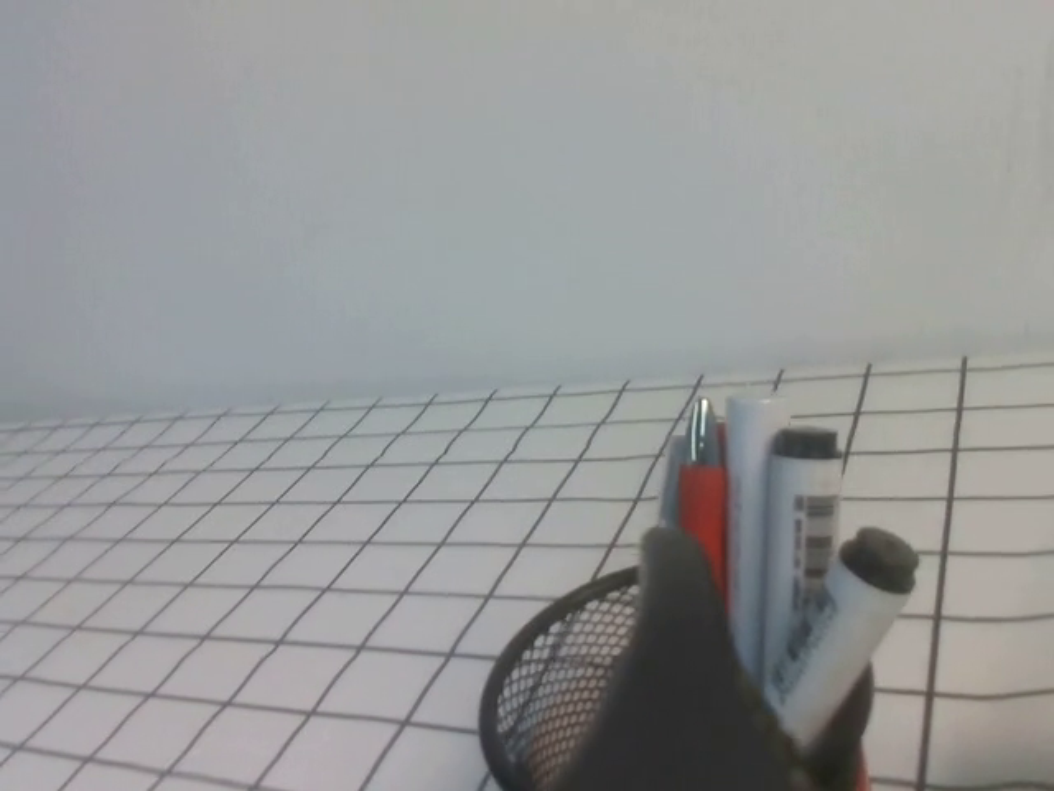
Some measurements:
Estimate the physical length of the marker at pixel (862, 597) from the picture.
48 millimeters
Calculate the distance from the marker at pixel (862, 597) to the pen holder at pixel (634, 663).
126 millimeters
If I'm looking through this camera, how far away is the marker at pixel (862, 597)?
197 millimeters
